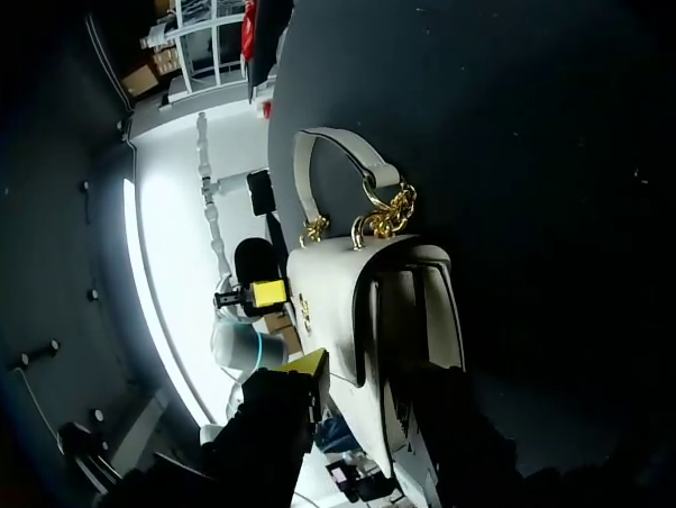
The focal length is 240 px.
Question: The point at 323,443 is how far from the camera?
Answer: ~212.4 cm.

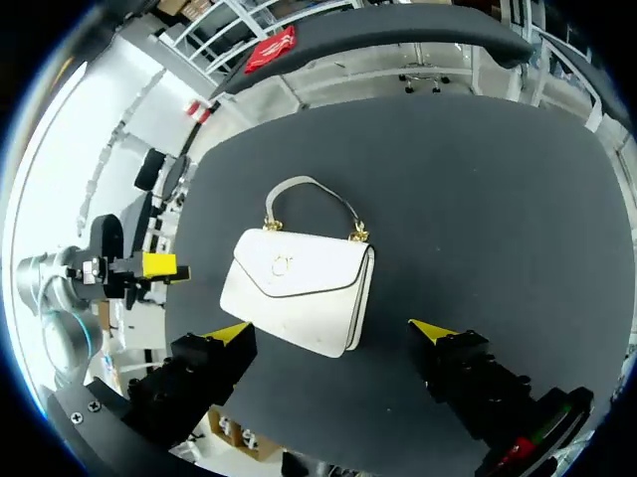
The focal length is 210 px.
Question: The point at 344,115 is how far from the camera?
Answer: ~35.7 cm.

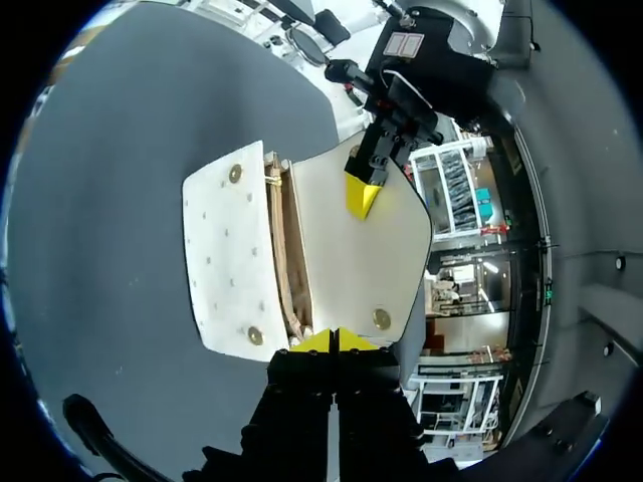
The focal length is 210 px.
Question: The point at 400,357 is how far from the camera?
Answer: ~96.4 cm.

